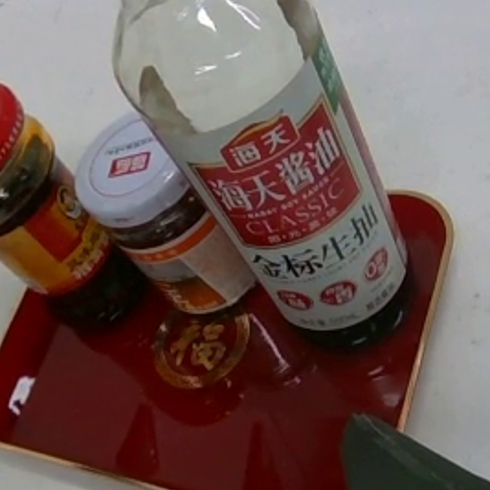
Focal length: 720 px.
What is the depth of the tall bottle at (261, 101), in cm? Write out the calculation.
Actual size ≈ 6.0 cm
Edge pixels: (162, 140), (339, 72)
Apparent size = √((339 − 162)² + (140 − 72)²) = 190 px
Depth = focal length × actual size / apparent size = 720 × 6.0 / 190 = 22.7 cm
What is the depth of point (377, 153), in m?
0.384
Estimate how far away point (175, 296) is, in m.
0.366
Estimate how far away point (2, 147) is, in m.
0.312
